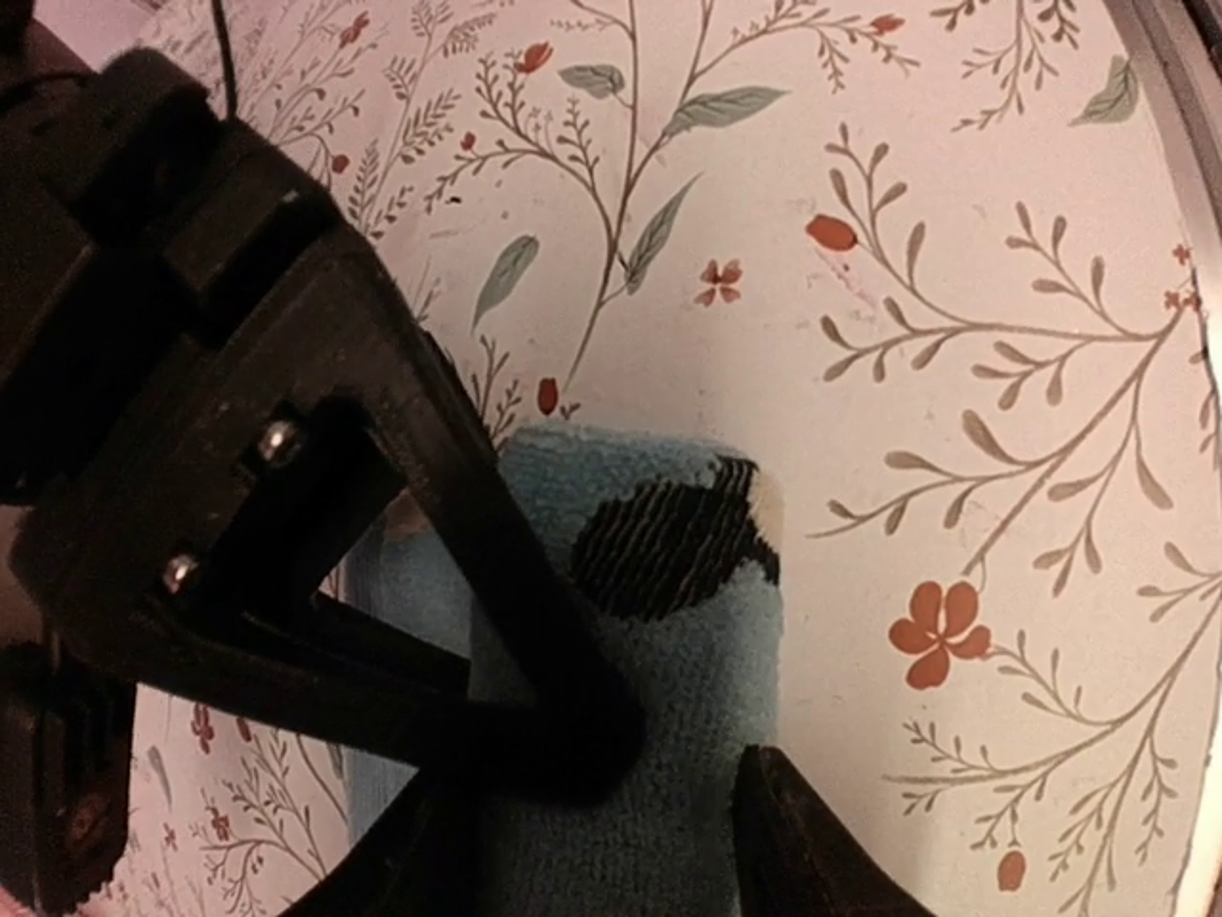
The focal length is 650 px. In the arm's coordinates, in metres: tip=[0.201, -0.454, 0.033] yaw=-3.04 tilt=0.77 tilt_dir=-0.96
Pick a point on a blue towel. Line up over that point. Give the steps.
Blue towel: pixel (663, 526)
Going straight down, the gripper lands at: (607, 778)
Gap right in the picture ≈ 0.011 m
Gap up in the picture ≈ 0.039 m
Picture right, in the arm's axes = (cos(yaw), sin(yaw)) = (cos(-3.04), sin(-3.04)) = (-0.995, -0.101)
Picture up, in the arm's axes = (-sin(yaw), cos(yaw)) = (0.101, -0.995)
Move = gap right * picture right + gap up * picture up = 0.011 * (-0.995, -0.101) + 0.039 * (0.101, -0.995) = (-0.007, -0.040) m
New position = tip + move = (0.201, -0.454) + (-0.007, -0.040) = (0.194, -0.494) m
Distance to move = sqrt((-0.007)^2 + (-0.040)^2) = 0.041 m
Lined up already (within 0.02 m)? 0.041 >= 0.02, so no
